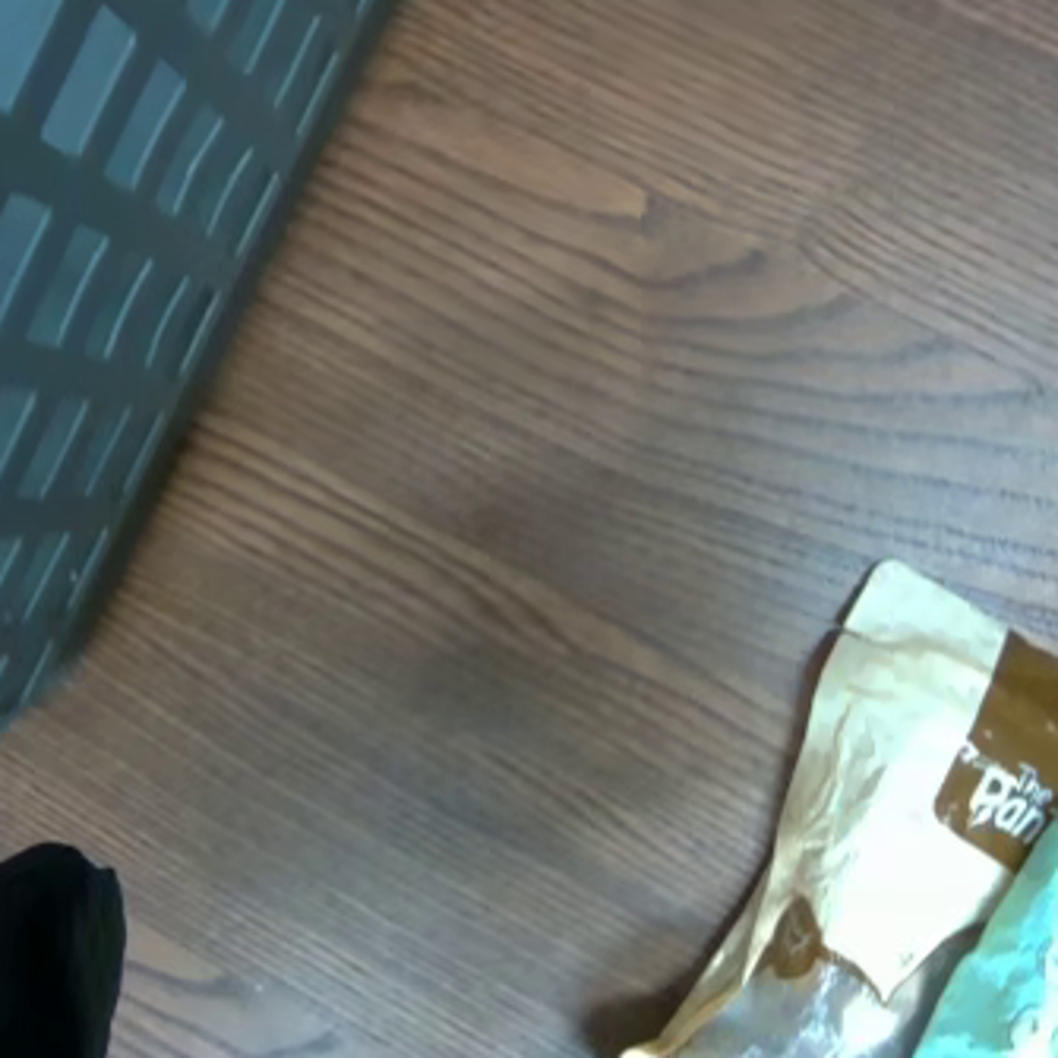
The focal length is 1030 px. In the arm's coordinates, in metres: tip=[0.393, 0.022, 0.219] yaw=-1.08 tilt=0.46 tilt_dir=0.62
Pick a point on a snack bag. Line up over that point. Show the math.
Snack bag: pixel (964, 734)
Going straight down, the gripper lands at: (640, 656)
Error right in the picture ≈ 0.098 m
Error up in the picture ≈ -0.022 m
Picture right, in the arm's axes = (cos(yaw), sin(yaw)) = (cos(-1.08), sin(-1.08)) = (0.471, -0.882)
Picture up, in the arm's axes = (-sin(yaw), cos(yaw)) = (0.882, 0.471)
Move = error right * picture right + error up * picture up = 0.098 * (0.471, -0.882) + (-0.022) * (0.882, 0.471) = (0.027, -0.097) m
New position = tip + move = (0.393, 0.022) + (0.027, -0.097) = (0.420, -0.075) m
Length of the move = sqrt(0.027^2 + (-0.097)^2) = 0.101 m
Lined up before moving (within 0.02 m)? 0.101 >= 0.02, so no
